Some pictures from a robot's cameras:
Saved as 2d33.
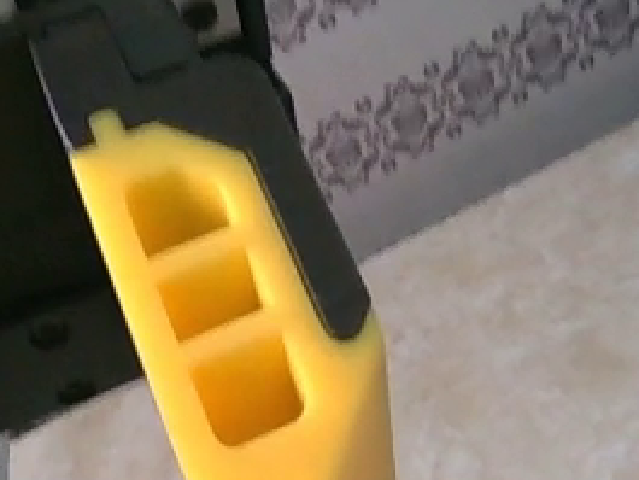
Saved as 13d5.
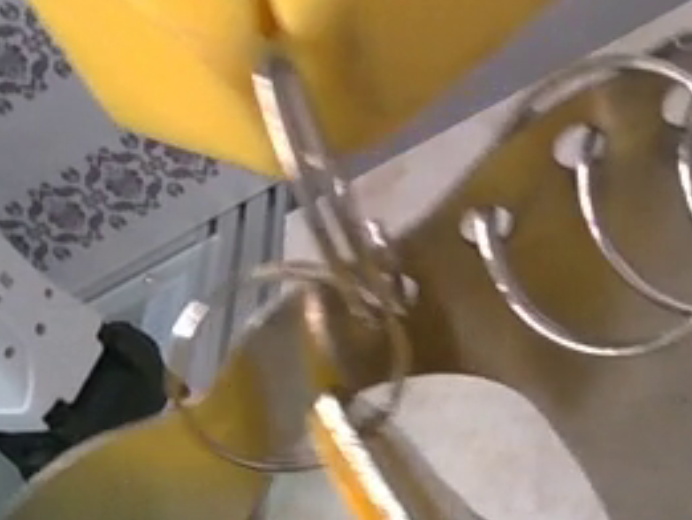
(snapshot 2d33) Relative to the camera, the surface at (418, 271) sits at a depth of 75cm.
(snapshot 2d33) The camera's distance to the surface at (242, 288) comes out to 11cm.
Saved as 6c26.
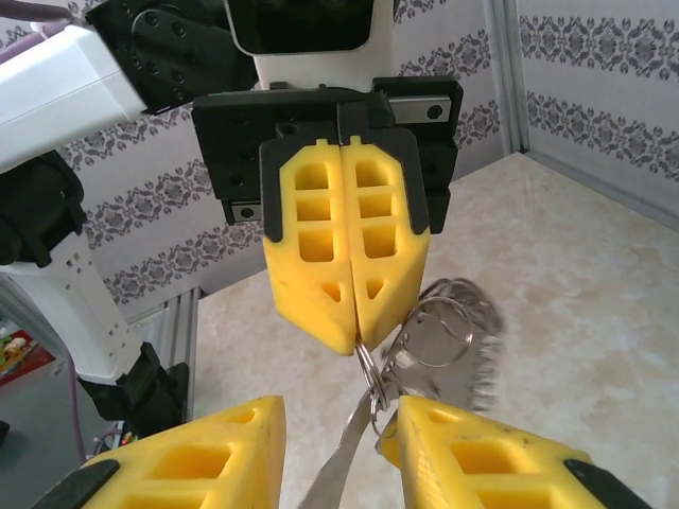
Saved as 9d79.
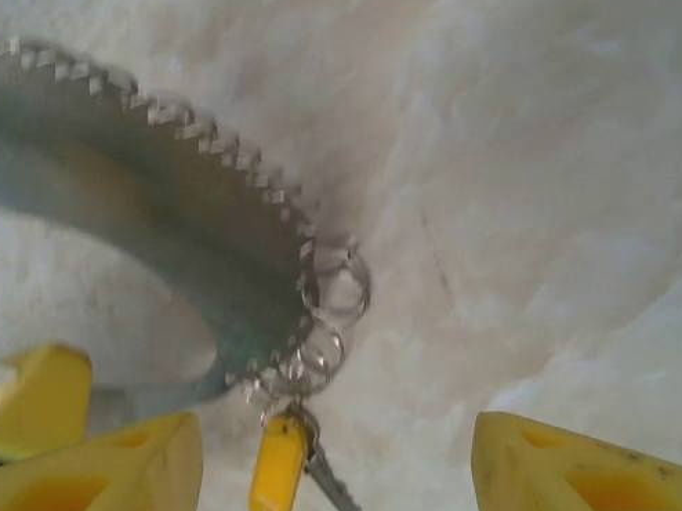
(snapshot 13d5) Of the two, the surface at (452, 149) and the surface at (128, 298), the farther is the surface at (128, 298).
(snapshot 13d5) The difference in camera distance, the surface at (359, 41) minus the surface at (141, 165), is -78cm.
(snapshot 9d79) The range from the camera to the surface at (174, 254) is 18cm.
